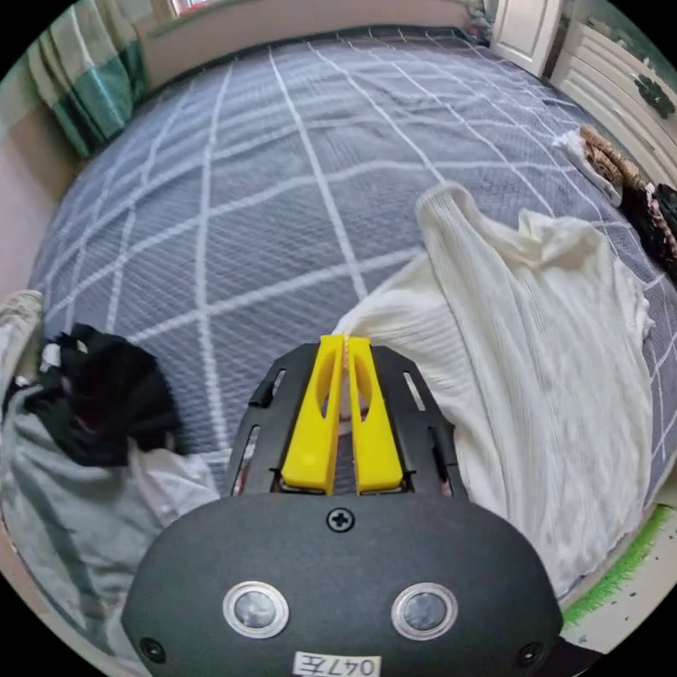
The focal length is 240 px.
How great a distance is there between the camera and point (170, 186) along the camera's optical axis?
1.141 ft

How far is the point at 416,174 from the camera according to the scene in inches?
12.40

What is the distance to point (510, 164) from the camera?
322 millimetres

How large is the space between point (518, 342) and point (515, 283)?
0.08 metres

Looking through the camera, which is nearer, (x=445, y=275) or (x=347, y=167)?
(x=445, y=275)

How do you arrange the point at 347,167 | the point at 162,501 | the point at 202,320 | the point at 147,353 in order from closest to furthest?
the point at 162,501 → the point at 147,353 → the point at 202,320 → the point at 347,167

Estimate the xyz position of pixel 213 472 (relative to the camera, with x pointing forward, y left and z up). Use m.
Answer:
(0.220, 0.139, -0.148)

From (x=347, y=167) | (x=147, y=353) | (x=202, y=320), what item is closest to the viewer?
(x=147, y=353)

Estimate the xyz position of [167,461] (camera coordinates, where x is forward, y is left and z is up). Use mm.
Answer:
(195, 181, -130)

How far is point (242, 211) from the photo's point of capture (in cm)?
30.9

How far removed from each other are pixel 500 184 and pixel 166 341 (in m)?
0.58

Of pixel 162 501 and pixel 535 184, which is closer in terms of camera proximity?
pixel 162 501

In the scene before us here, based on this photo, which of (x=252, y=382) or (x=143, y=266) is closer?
(x=252, y=382)

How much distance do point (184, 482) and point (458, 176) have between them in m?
0.57

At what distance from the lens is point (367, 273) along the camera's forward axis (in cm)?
27.4

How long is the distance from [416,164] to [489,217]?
0.490 ft

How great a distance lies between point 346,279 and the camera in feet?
0.90

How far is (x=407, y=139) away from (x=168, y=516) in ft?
2.18

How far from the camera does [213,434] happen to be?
232 millimetres

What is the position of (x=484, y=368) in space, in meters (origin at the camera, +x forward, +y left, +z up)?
(0.231, -0.159, -0.033)

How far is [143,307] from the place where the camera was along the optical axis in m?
0.28

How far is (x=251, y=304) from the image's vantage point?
270mm

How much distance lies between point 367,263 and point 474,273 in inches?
5.14
